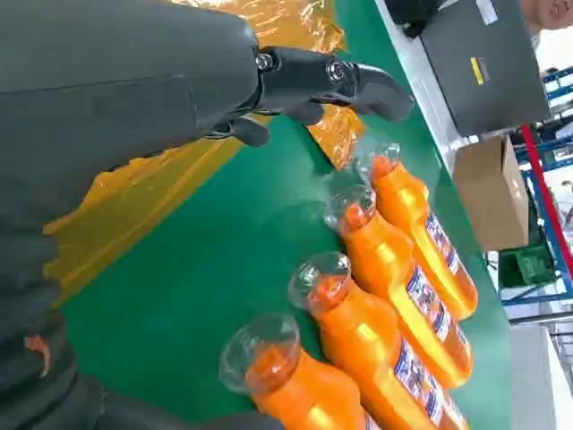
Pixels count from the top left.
Can you see whether the spot at (490, 36) or the spot at (268, 29) is farther from the camera? -> spot at (490, 36)
Tell me how far into the scene the spot at (304, 279) sits, measured from the camera. I need it in m. Round it. Number only. -> 0.31
Checking: how far is the spot at (483, 193) from my camera right now (m)? Round it. Number only. -> 0.81
Which is the far one, the spot at (405, 289) or the spot at (498, 21)? -> spot at (498, 21)
